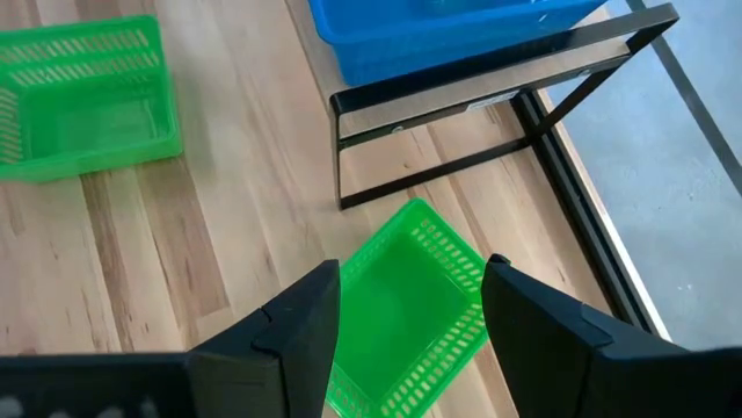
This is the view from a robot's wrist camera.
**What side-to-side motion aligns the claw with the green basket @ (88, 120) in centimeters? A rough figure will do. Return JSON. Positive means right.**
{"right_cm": -28}

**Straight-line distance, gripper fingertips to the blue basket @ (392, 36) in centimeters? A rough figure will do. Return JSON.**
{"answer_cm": 11}

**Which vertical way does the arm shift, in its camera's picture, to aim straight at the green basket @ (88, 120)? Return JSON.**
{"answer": "up"}

